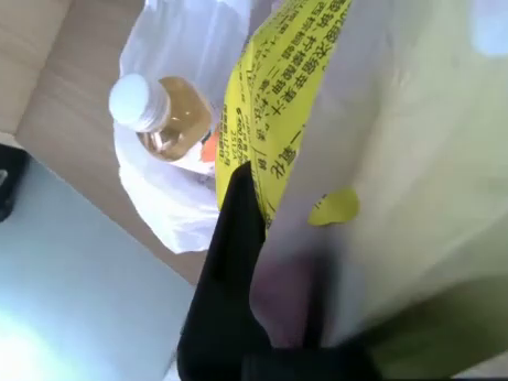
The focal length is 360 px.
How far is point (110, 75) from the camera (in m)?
0.512
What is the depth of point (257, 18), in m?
0.386
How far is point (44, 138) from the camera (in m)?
0.555
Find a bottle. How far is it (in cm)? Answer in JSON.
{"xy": [159, 108], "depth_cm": 26.4}
